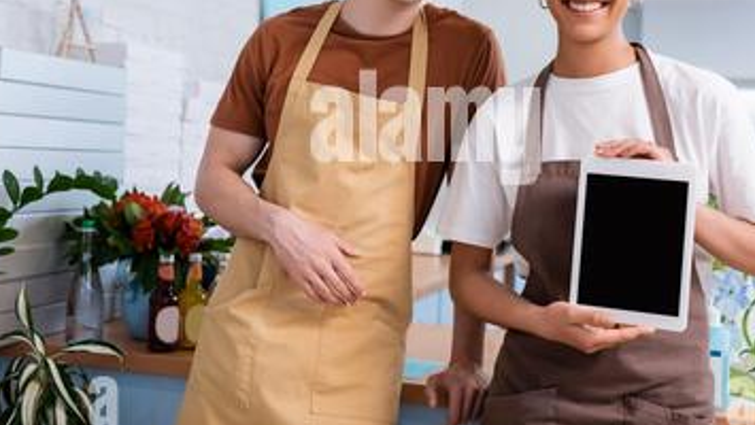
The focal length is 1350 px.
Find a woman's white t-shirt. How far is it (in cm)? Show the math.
Pixel: (600, 122)
Opposite edges: (456, 160), (753, 130)
Span in the image = √((753 − 456)² + (160 − 130)²) = 299 px
Actual span ≈ 44.1 cm
Distance from the camera = focal length × actual span ÷ span in the image = 1350 × 44.1 ÷ 299 = 199.1 cm
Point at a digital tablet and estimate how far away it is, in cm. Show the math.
Pixel: (634, 241)
Opposite edges: (632, 160), (639, 324)
Span in the image = √((639 − 632)² + (324 − 160)²) = 164 px
Actual span ≈ 22.3 cm
Distance from the camera = focal length × actual span ÷ span in the image = 1350 × 22.3 ÷ 164 = 183.6 cm
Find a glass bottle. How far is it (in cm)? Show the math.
Pixel: (86, 292)
Opposite edges: (84, 338), (88, 219)
Span in the image = √((88 − 84)² + (338 − 219)²) = 119 px
Actual span ≈ 24.0 cm
Distance from the camera = focal length × actual span ÷ span in the image = 1350 × 24.0 ÷ 119 = 272.3 cm
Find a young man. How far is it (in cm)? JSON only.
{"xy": [337, 190], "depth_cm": 215.4}
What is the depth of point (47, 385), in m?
2.31
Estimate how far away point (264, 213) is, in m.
2.12
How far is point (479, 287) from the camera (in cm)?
200.2
